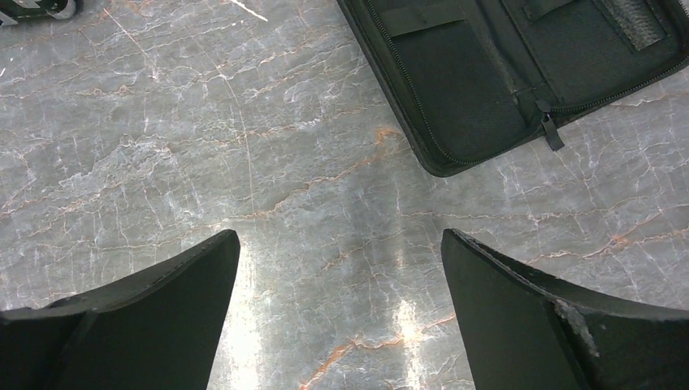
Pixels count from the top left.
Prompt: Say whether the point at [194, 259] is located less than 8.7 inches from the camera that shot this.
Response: yes

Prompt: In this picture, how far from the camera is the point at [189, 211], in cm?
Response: 27.0 centimetres

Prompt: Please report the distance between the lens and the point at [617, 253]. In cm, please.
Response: 24.1 centimetres

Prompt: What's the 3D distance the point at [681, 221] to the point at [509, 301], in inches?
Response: 9.5 inches

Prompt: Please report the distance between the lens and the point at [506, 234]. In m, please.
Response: 0.248 metres

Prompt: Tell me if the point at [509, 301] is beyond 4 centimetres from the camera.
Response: yes

